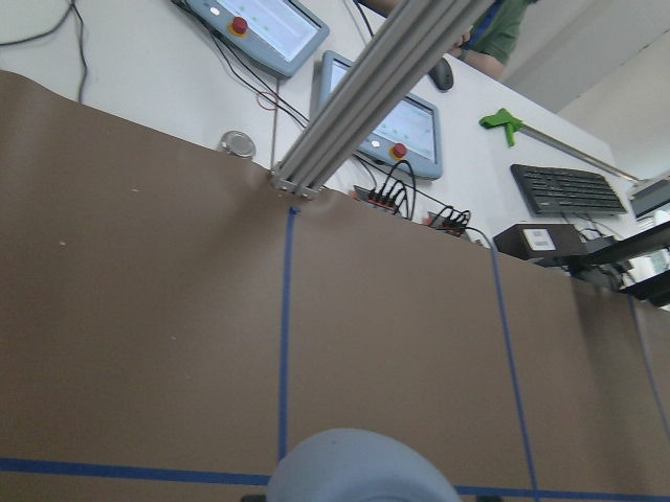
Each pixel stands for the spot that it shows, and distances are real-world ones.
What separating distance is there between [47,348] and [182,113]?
37.0cm

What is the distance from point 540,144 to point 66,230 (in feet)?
3.179

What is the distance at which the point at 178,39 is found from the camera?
2.504 ft

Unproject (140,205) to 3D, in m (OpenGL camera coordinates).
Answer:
(-0.227, 0.056, -0.569)

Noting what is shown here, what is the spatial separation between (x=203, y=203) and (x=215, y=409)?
248 millimetres

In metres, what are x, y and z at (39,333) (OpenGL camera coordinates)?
(-0.285, -0.077, -0.467)

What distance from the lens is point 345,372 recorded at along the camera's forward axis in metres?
0.583

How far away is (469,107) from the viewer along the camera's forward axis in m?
1.054

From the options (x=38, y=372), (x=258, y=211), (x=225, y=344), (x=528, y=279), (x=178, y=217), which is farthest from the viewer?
(x=528, y=279)

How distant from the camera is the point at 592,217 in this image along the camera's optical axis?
1064 mm

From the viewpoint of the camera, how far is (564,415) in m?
0.691

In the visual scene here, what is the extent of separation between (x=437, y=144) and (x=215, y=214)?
51.1 cm

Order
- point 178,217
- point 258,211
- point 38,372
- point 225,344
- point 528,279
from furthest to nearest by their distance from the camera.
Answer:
point 528,279 > point 258,211 > point 178,217 > point 225,344 > point 38,372

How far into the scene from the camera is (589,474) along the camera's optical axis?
0.663 meters

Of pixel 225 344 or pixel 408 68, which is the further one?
pixel 225 344

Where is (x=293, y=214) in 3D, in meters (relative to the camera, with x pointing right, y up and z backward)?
(-0.055, 0.050, -0.642)

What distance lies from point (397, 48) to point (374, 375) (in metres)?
0.371

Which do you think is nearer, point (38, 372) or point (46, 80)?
point (38, 372)

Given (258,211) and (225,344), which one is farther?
(258,211)

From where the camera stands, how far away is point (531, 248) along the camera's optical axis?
0.817m

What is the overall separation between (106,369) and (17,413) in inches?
3.16

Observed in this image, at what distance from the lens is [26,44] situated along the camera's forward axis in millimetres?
624

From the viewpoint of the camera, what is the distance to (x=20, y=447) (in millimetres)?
420
